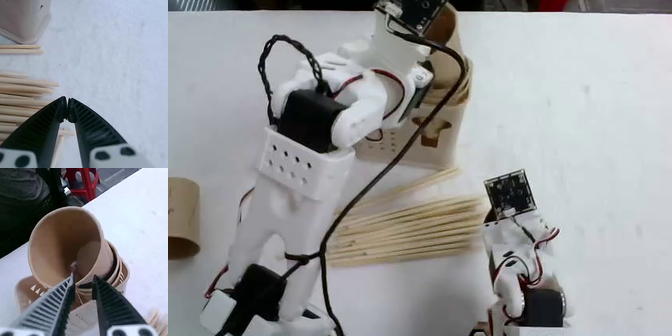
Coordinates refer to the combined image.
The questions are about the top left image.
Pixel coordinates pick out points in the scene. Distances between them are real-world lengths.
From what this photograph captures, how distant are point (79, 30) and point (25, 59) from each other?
0.084m

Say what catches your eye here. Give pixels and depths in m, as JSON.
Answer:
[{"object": "basket", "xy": [16, 19], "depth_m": 0.159}, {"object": "chopsticks", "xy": [2, 101], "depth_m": 0.156}]

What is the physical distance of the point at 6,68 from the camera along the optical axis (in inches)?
6.83

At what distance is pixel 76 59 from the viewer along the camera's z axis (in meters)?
0.199

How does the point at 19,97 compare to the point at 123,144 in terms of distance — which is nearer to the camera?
the point at 123,144

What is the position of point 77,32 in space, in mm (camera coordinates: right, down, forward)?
(-9, -71, 214)

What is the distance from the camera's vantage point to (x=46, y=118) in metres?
0.106

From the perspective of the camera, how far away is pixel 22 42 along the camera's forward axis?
0.607ft

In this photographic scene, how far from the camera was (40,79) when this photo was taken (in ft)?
0.584

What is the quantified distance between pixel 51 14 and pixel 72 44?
51mm

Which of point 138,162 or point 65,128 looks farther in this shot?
point 65,128

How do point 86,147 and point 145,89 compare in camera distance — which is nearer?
point 86,147

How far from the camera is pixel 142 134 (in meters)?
0.185

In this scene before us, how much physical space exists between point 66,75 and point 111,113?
0.226 ft

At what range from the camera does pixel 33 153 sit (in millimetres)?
75

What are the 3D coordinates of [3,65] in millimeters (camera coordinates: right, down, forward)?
(-89, -20, 174)

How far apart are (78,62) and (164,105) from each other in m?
0.123

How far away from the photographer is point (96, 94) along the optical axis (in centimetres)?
18.9
